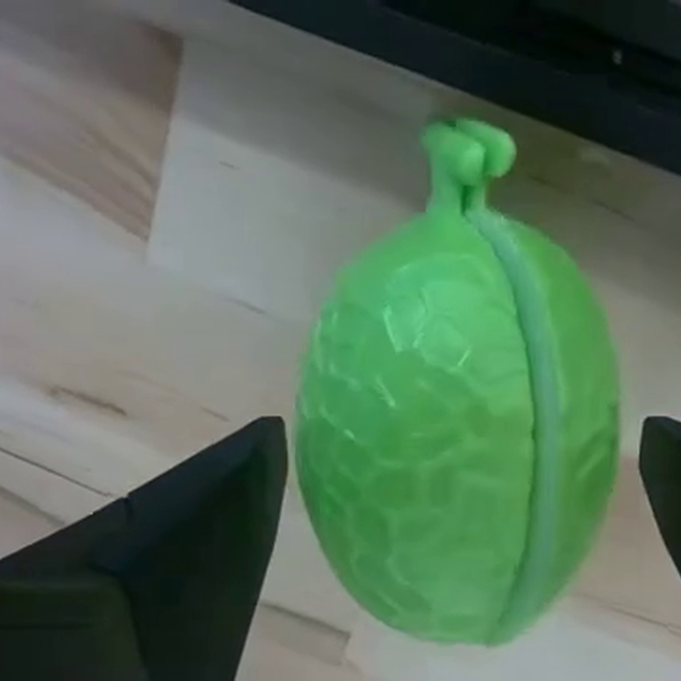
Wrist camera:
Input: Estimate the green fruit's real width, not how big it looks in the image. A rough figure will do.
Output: 0.05m
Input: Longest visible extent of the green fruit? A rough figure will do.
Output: 0.08m
